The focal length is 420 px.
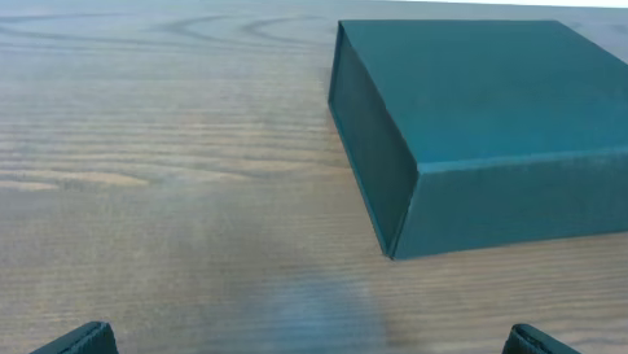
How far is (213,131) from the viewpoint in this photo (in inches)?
14.05

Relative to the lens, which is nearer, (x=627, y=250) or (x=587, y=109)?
(x=587, y=109)

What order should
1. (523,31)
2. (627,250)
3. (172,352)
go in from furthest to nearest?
1. (523,31)
2. (627,250)
3. (172,352)

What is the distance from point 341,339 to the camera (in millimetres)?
235

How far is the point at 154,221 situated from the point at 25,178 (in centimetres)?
10.6

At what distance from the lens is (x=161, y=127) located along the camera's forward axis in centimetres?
35.4

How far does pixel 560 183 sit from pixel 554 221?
38 millimetres

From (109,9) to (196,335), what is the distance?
0.44m

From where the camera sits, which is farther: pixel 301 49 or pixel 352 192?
pixel 301 49

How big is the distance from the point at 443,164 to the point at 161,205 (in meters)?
0.19

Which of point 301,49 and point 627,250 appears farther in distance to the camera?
point 301,49

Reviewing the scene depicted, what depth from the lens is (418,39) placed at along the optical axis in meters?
0.33

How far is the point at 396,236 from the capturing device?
260 millimetres

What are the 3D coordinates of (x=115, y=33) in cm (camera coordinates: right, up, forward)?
(-21.8, 15.8, 46.4)

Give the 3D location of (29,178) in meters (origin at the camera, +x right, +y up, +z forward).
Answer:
(-0.207, -0.001, 0.299)

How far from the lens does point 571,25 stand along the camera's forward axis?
0.62 m

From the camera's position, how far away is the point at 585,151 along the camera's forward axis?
0.24 meters

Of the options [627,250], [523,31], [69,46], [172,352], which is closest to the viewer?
[172,352]

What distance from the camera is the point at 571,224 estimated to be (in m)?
0.29

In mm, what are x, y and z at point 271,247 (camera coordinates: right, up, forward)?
(-29, -47, 277)

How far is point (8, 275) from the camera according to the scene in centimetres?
24.2

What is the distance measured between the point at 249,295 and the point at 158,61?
0.28m

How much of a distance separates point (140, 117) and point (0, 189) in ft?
0.39
